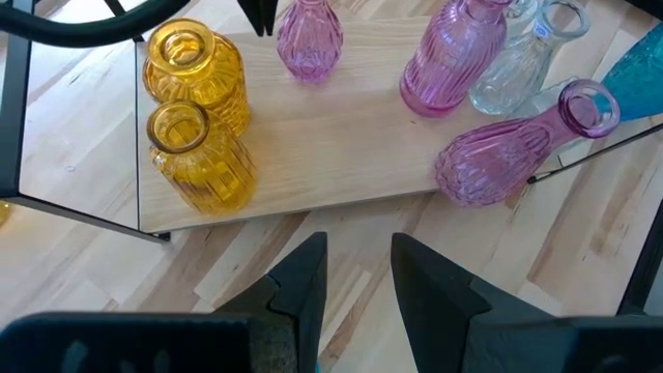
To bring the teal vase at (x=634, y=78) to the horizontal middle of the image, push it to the left.
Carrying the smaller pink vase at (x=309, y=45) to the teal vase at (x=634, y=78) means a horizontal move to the right in the frame.
